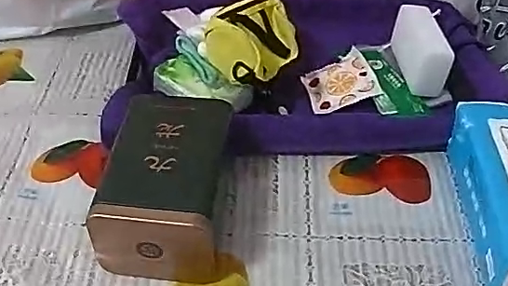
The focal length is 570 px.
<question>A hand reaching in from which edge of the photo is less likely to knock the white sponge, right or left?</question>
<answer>left</answer>
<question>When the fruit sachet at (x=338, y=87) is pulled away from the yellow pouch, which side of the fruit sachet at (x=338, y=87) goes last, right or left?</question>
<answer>left</answer>
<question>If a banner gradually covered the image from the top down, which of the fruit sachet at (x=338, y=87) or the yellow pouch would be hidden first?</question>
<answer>the yellow pouch</answer>
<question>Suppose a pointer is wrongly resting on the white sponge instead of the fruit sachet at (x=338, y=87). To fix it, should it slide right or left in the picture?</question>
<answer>left</answer>
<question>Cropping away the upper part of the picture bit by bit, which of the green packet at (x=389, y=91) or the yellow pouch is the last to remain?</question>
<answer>the green packet</answer>
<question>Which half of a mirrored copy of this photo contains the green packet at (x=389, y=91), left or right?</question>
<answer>left</answer>
